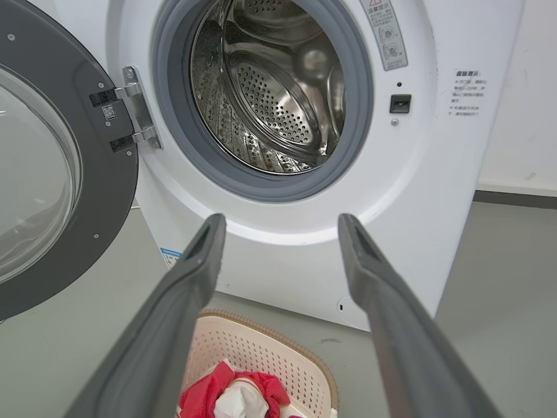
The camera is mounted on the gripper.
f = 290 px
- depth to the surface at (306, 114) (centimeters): 78.0
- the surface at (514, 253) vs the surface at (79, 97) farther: surface at (514, 253)
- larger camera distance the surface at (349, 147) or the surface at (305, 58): surface at (305, 58)
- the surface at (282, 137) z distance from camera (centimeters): 82.8
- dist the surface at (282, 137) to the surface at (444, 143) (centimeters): 54.5
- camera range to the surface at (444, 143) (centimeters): 33.1
